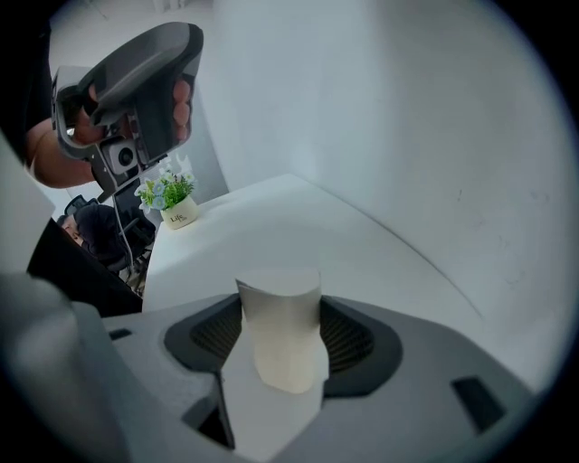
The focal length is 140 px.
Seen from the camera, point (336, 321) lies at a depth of 0.068 metres.
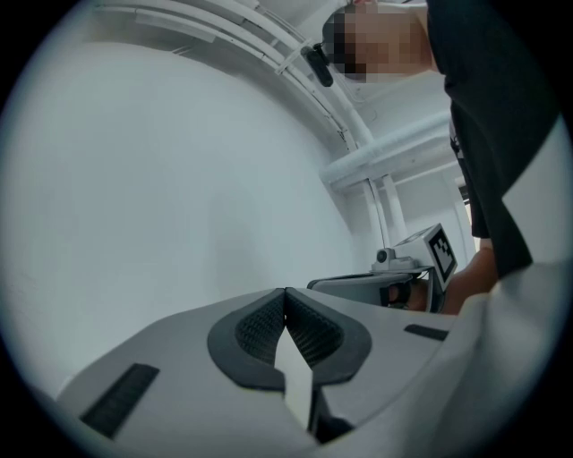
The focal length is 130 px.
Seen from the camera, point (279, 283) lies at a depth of 0.633 metres.
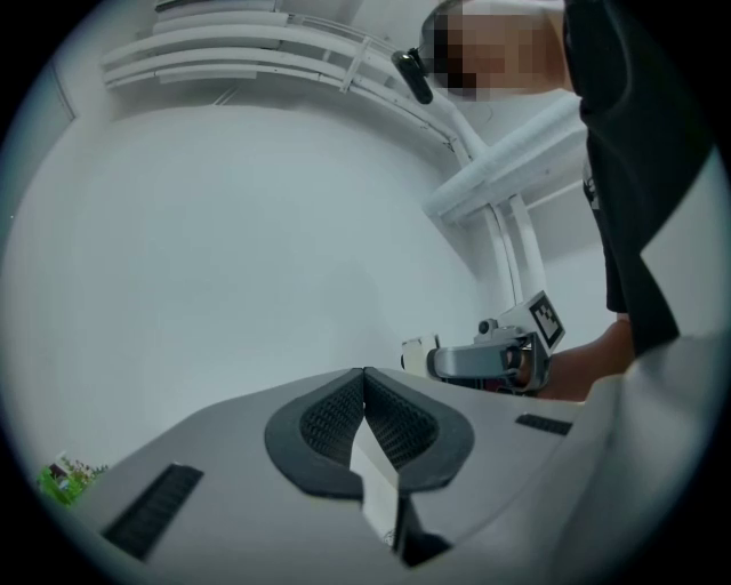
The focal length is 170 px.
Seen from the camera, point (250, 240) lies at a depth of 0.617 metres.
